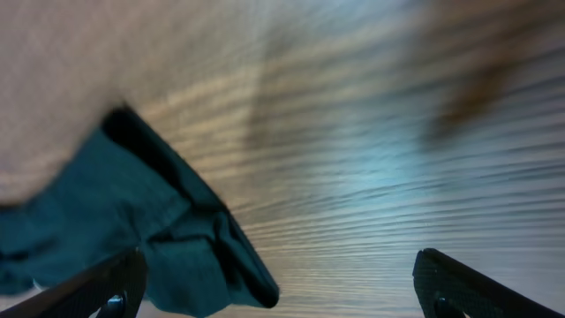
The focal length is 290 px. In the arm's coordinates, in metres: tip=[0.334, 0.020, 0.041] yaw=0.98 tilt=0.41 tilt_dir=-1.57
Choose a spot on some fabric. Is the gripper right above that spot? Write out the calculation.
Fabric: at (126, 200)
Going straight down, the gripper lands at: (318, 168)
Offset right in the image ≈ -0.132 m
Offset up in the image ≈ -0.062 m
Image right, in the arm's axes = (cos(yaw), sin(yaw)) = (cos(0.98), sin(0.98)) = (0.557, 0.830)
Image up, in the arm's axes = (-sin(yaw), cos(yaw)) = (-0.830, 0.557)
Move = offset right × image right + offset up × image up = -0.132 × (0.557, 0.830) + (-0.062) × (-0.830, 0.557) = (-0.022, -0.144) m
New position = tip + move = (0.334, 0.020) + (-0.022, -0.144) = (0.312, -0.124) m
Distance to move = √((-0.022)² + (-0.144)²) = 0.146 m
Lined up (within 0.02 m)? 0.146 ≥ 0.02, so no
